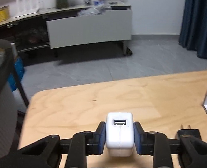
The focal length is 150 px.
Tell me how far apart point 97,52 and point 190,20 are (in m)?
1.04

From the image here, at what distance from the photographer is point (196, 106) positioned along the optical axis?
0.792 feet

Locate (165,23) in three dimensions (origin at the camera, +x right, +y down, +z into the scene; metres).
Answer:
(0.713, -0.725, 1.596)

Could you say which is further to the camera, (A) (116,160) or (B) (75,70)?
(B) (75,70)

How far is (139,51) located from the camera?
140.5cm

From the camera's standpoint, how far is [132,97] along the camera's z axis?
0.28 m

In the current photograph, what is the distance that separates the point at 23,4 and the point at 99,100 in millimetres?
1401

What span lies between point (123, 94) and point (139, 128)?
0.17 metres

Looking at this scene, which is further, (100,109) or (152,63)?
(152,63)

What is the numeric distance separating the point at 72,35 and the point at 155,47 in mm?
864

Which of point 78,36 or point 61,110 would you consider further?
point 78,36

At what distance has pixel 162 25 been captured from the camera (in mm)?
1608

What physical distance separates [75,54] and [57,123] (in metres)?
1.20

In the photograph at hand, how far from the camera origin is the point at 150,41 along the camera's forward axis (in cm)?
161.7

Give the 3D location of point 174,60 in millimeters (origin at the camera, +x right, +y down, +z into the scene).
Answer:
(626, -215, 1248)

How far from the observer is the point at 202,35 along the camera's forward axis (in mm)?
1222

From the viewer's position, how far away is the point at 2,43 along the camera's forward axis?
446mm

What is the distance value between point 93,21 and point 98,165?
1022mm

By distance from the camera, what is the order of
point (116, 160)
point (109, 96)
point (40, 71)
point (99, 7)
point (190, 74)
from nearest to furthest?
point (116, 160) < point (109, 96) < point (190, 74) < point (99, 7) < point (40, 71)

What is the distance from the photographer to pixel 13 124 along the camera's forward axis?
1.155 ft

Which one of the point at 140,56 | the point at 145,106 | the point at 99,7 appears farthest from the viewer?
the point at 140,56

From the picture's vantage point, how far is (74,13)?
3.487ft

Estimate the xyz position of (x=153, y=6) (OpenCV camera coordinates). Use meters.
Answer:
(0.523, -0.854, 1.462)
